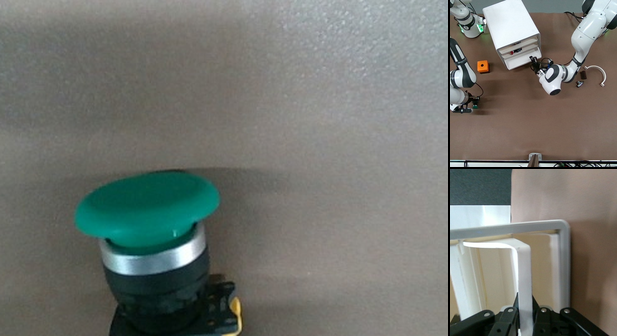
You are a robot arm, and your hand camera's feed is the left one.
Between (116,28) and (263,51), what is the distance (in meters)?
0.04

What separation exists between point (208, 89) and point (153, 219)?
0.143 feet

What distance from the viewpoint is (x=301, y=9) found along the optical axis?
0.14 m

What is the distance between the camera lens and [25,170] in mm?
149

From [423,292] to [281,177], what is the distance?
0.199 ft

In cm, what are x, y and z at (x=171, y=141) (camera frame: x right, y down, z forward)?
(-1.6, -0.8, 14.6)

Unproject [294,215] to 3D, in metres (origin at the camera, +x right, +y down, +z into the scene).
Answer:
(0.021, 0.015, 0.151)

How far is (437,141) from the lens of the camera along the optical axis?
0.473 feet

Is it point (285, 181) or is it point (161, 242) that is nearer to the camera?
point (161, 242)

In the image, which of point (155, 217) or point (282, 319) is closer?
point (155, 217)

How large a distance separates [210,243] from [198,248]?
0.094 feet

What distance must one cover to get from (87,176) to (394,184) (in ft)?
0.31

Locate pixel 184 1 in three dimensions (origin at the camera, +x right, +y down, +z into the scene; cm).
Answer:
(-1.1, -4.5, 13.6)

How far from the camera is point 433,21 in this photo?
0.446 ft

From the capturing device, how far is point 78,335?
164mm

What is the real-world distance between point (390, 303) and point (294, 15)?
0.10m

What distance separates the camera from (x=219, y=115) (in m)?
0.14

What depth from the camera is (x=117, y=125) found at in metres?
0.14

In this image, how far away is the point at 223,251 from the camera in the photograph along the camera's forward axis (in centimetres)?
15.4

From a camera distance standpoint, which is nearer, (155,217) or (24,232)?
(155,217)

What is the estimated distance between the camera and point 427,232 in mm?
151
